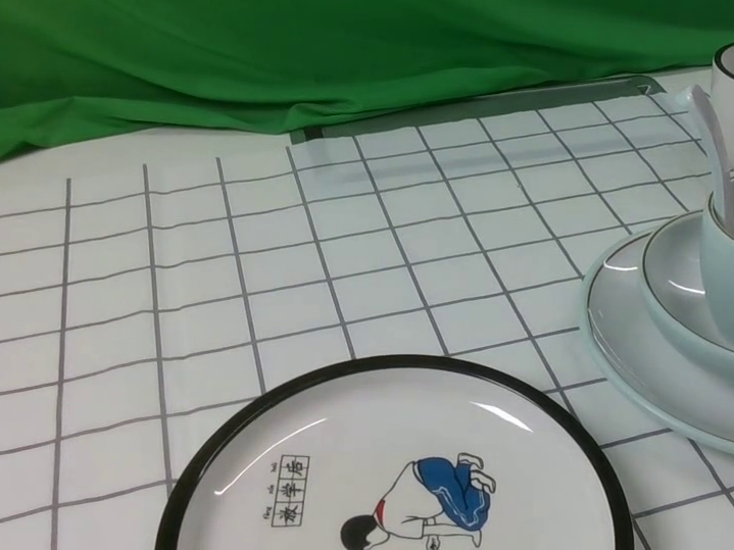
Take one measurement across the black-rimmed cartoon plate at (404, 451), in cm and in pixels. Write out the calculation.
Physical size ~ 17.4 cm
Edges: (198, 453), (600, 453)
Apparent size = 600 - 198 = 402 px
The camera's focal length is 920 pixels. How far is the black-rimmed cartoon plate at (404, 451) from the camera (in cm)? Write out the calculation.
Distance = focal length * physical size / apparent size = 920 * 17.4 / 402 = 39.8 cm
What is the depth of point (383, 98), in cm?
68.8
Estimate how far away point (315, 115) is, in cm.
67.0
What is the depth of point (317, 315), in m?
0.505
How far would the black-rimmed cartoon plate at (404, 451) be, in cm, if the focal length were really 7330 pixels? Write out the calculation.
Distance = focal length * physical size / apparent size = 7330 * 17.4 / 402 = 317.3 cm
